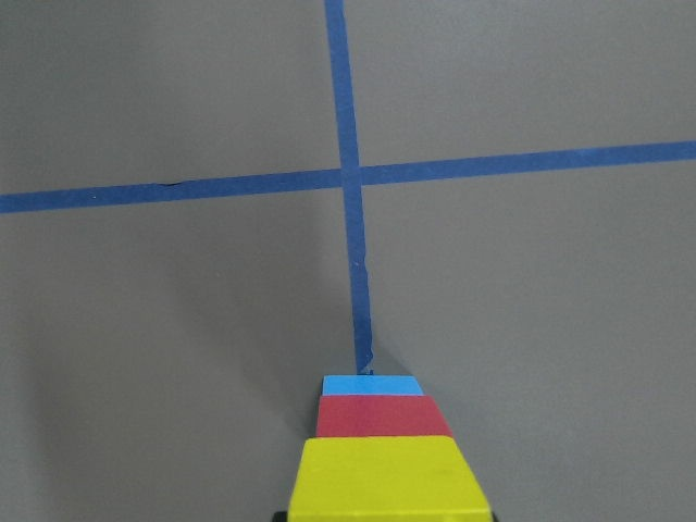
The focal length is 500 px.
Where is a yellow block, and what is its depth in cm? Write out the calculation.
Pixel: (371, 479)
Opposite edges: (297, 479), (475, 479)
Size in pixels = 475 - 297 = 178 px
Real size ≈ 5.1 cm
Depth = focal length × real size / size in pixels = 500 × 5.1 / 178 = 14.3 cm
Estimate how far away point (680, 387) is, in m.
0.281
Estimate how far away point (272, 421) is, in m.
0.280
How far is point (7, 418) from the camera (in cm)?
27.8
